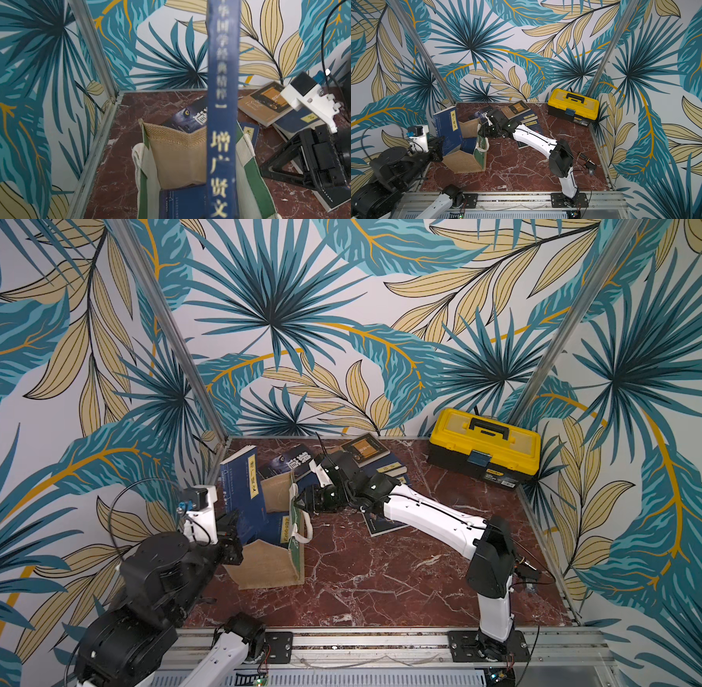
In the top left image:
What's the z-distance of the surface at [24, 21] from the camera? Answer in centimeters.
46.2 centimeters
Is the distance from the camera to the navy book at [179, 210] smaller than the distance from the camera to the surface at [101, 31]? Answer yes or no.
yes
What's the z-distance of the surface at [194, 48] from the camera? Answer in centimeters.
69.8 centimeters
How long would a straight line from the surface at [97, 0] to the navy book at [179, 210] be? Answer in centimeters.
56.7 centimeters
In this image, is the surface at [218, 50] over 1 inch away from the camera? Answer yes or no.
yes
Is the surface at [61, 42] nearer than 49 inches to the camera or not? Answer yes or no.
yes
